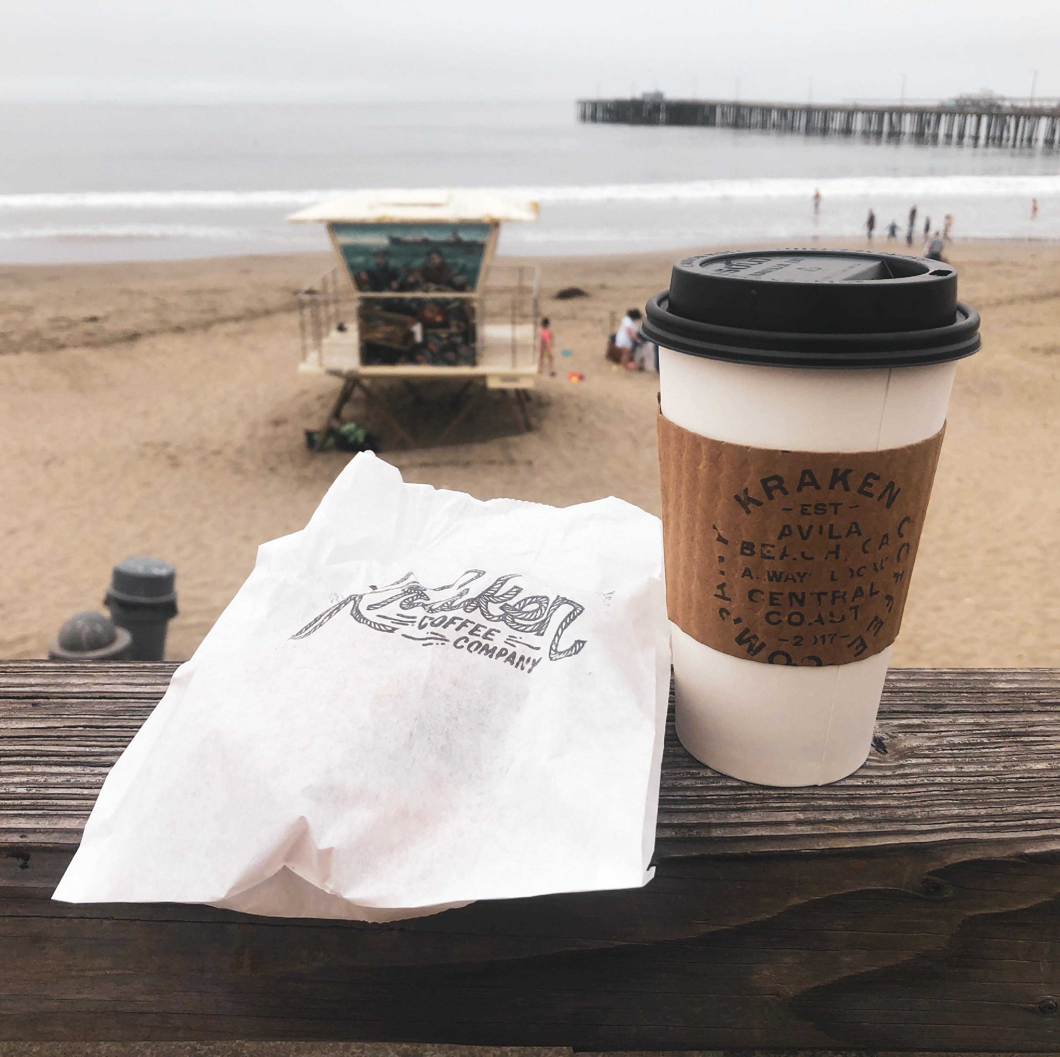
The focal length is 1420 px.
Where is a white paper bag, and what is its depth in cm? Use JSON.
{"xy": [406, 718], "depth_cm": 38.3}
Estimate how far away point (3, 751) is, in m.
0.459
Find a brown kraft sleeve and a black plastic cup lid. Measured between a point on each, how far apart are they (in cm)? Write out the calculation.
Brown kraft sleeve: at (790, 544), depth ~ 41.0 cm
Black plastic cup lid: at (814, 310), depth ~ 38.2 cm
Gap in the image plane ~ 6.3 cm
Depth gap = 41.0 - 38.2 = 2.8 cm
Straight-line distance = sqrt(gap in the image plane**2 + depth gap**2) = sqrt(6.3**2 + 2.8**2) = 6.9 cm
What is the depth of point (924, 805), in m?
0.428
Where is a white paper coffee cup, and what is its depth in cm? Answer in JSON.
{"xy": [797, 417], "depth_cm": 39.8}
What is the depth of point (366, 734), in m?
0.377
